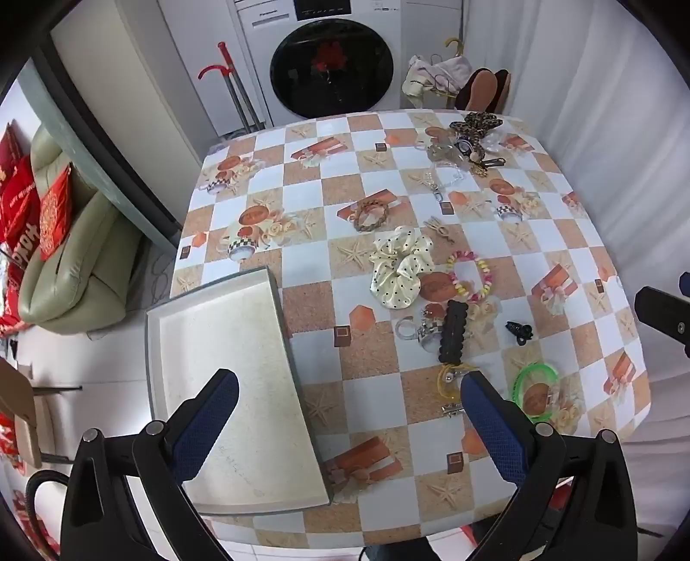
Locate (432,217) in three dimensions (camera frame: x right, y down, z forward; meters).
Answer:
(0.126, -0.115, 0.372)

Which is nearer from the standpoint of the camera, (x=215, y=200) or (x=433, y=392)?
(x=433, y=392)

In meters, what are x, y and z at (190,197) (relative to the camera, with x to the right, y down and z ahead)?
(-0.665, -0.410, 0.928)

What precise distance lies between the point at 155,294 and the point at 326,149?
108.1 centimetres

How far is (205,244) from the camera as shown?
0.39 m

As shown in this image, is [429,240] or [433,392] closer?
[433,392]

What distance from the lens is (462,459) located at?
0.24 metres

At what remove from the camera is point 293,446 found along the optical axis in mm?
266

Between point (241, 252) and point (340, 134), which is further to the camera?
point (340, 134)

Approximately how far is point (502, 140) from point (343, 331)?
512mm

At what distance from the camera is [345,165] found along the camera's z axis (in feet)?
1.40

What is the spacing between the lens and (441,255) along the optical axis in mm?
347

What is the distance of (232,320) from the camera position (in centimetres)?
33.0

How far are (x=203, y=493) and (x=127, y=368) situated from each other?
3.504ft

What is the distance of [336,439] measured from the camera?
270 millimetres

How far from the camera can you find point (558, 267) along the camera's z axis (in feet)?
1.06

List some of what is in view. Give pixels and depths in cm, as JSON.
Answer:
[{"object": "shallow white tray", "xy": [248, 403], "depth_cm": 28.7}]

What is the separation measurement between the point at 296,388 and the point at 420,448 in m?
0.15
